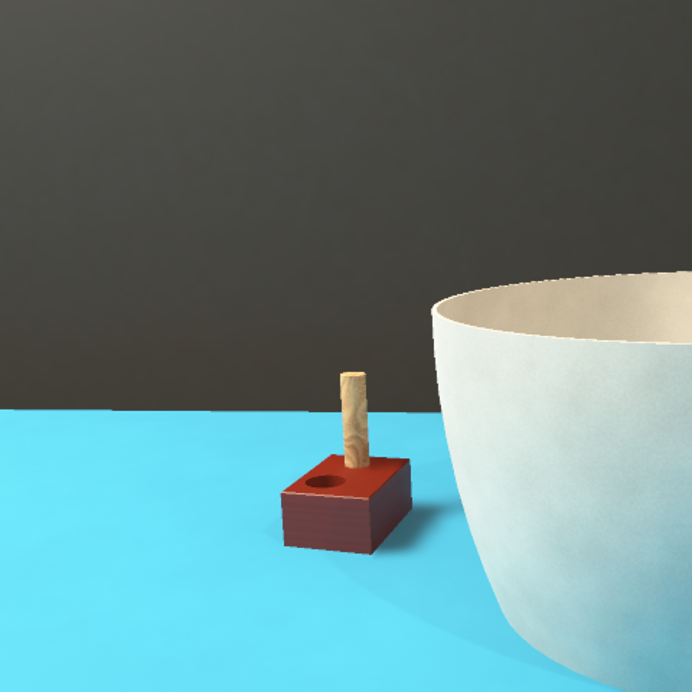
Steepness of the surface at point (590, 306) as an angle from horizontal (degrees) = 89
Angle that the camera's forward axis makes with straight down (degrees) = 81
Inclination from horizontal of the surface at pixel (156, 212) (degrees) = 90
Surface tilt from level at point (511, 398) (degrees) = 86
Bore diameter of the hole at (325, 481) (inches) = 0.8
